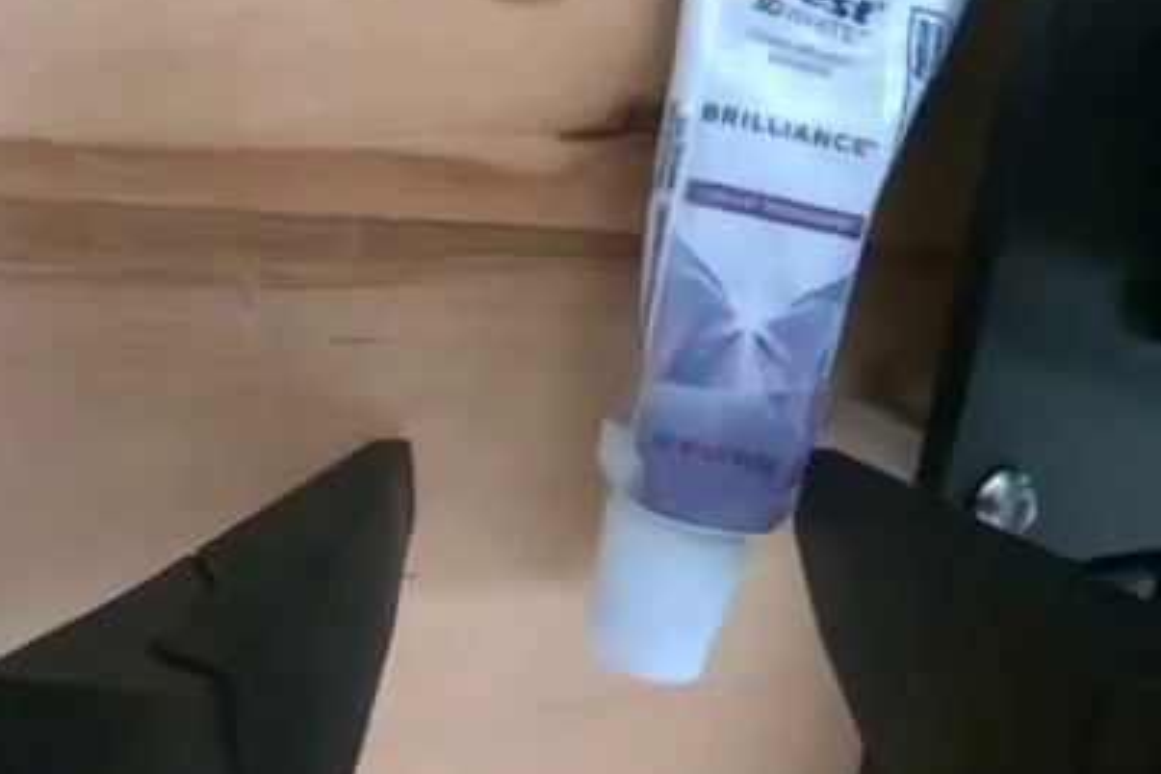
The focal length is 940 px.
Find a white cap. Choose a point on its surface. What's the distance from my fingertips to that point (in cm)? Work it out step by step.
Where the fingertips would meet: pixel (619, 484), depth ≈ 10.9 cm
White cap: pixel (668, 573), depth ≈ 10.8 cm
Forward = object depth − fingertip depth = 10.8 − 10.9 = -0.1 cm
Right of the fingertips ≈ 0.6 cm
Down from the fingertips ≈ 1.0 cm
Total distance = √(forward² + right² + down²) = √((-0.1)² + 0.6² + 1.0²) = 1.2 cm
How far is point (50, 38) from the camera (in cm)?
8.7
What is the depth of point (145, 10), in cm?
8.9
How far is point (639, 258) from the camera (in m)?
0.115
